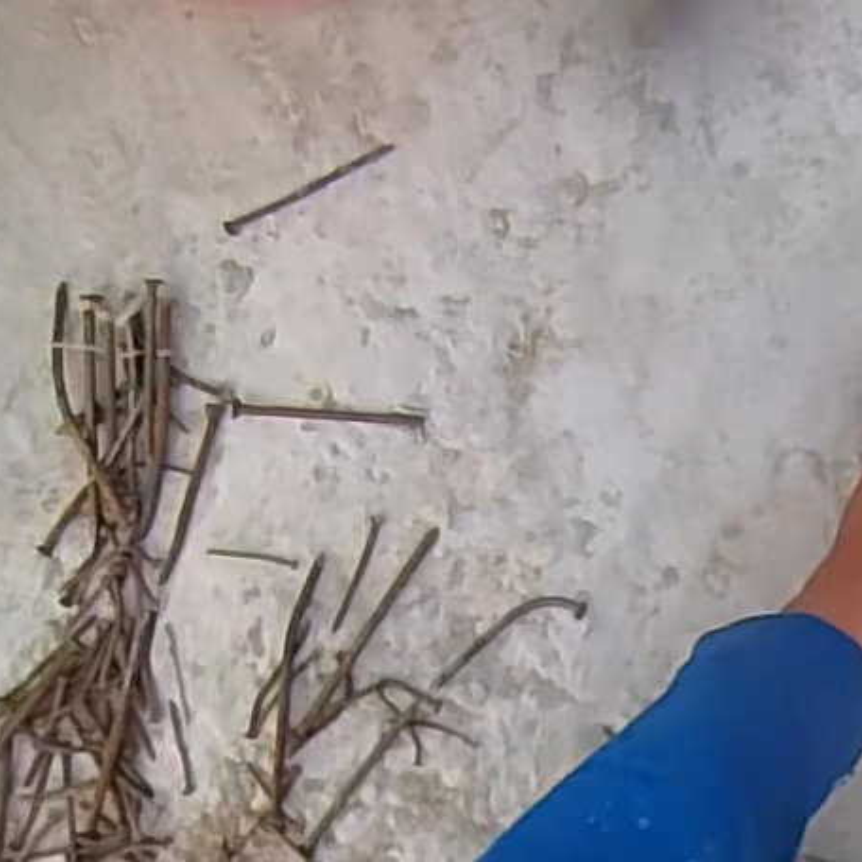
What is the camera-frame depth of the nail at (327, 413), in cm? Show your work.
Edges: (231, 408), (425, 420)
Actual size parallel to the image plane ~ 7.5 cm
Size in the image = sqrt((425 - 231)**2 + (420 - 408)**2) = 194 px
Focal length ~ 1150 px
Distance from the camera = focal length * actual size / size in the image = 1150 * 7.5 / 194 = 44.5 cm
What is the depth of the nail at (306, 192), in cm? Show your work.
Edges: (224, 231), (393, 148)
Actual size parallel to the image plane ~ 7.5 cm
Size in the image = sqrt((393 - 224)**2 + (231 - 148)**2) = 188 px
Distance from the camera = focal length * actual size / size in the image = 1150 * 7.5 / 188 = 45.9 cm
